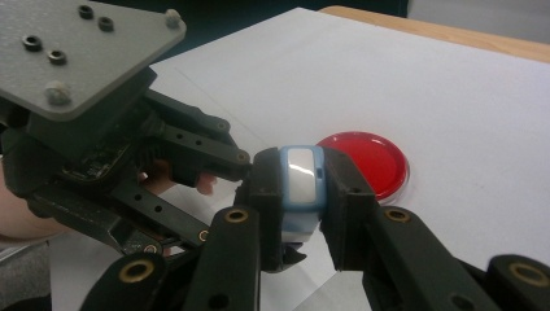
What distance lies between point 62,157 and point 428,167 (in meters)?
0.238

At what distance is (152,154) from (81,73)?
0.068 meters

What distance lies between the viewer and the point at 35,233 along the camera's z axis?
0.471 feet

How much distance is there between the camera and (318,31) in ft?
1.532

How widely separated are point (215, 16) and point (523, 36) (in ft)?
4.616

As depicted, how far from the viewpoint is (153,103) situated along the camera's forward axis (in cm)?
14.4

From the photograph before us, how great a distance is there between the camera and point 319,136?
0.901ft

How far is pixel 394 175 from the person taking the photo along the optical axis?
20.9 centimetres

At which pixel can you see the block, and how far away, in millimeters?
[298,175], 90 millimeters

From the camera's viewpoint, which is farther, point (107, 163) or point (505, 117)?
point (505, 117)

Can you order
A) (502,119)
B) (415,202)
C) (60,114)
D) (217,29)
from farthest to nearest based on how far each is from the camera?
(217,29) → (502,119) → (415,202) → (60,114)

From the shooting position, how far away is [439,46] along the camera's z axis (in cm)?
37.1

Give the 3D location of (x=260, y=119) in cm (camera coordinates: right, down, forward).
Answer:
(-1.6, -3.9, 31.0)

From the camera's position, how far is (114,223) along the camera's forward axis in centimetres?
11.0

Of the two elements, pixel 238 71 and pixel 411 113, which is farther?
pixel 238 71

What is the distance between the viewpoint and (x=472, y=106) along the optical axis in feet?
0.891

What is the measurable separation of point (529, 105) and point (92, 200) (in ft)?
1.148

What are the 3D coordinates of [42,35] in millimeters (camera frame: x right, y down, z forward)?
(-67, -35, 81)
